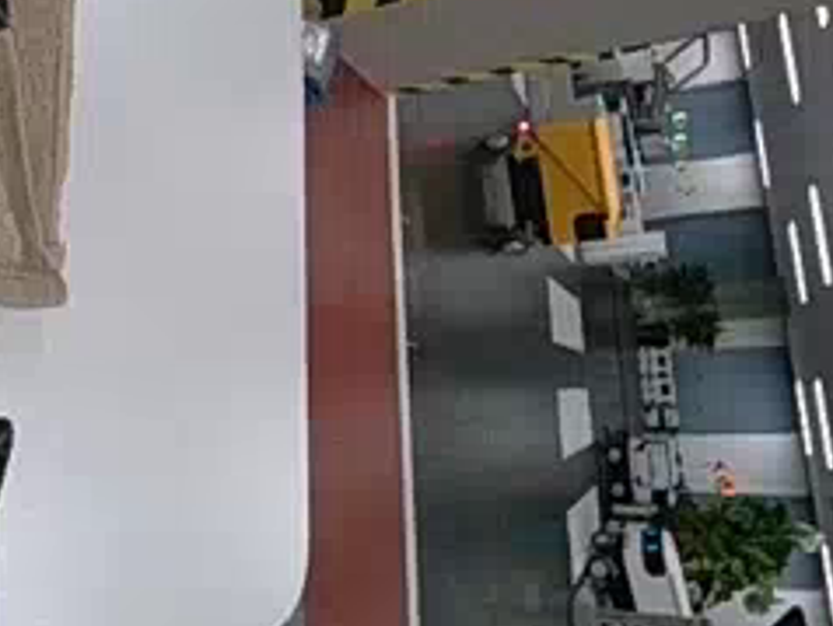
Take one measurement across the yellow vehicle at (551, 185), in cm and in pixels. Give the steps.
Real span ~ 70.6 cm
Edges: (546, 125), (556, 243)
Span in pixels = sqrt((556 - 546)**2 + (243 - 125)**2) = 118 px
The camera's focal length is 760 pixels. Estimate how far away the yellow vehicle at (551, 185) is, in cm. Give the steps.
Depth = focal length * real span / span in pixels = 760 * 70.6 / 118 = 454.7 cm
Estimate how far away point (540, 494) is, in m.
5.137
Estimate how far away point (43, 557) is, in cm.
26.0
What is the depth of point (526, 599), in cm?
443.5
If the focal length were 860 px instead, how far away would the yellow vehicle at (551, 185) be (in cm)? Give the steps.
Depth = focal length * real span / span in pixels = 860 * 70.6 / 118 = 514.5 cm
